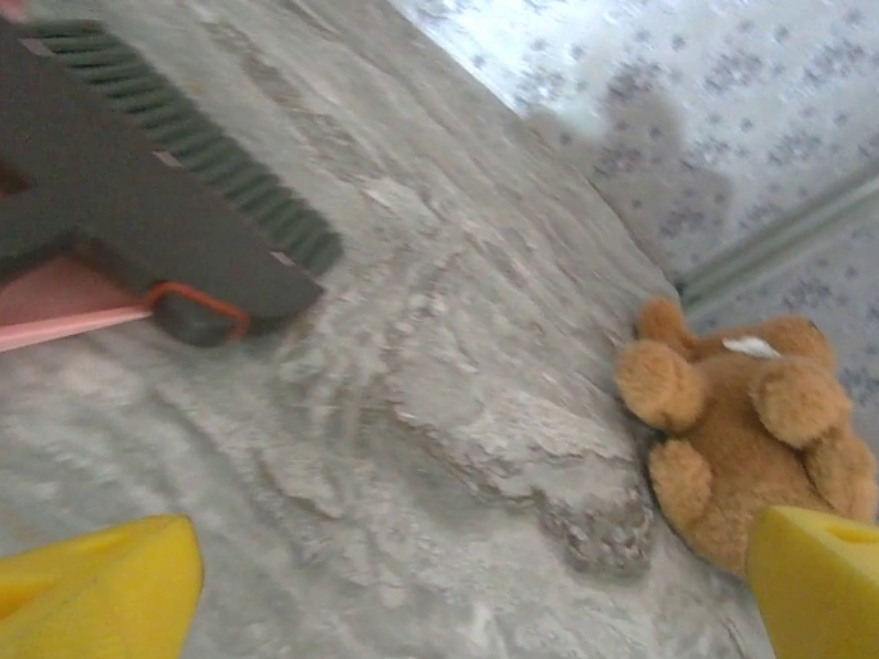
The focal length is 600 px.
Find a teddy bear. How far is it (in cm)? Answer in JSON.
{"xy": [749, 404], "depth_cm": 38.1}
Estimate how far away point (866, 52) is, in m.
0.518
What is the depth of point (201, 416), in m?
0.206
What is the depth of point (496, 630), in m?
0.247
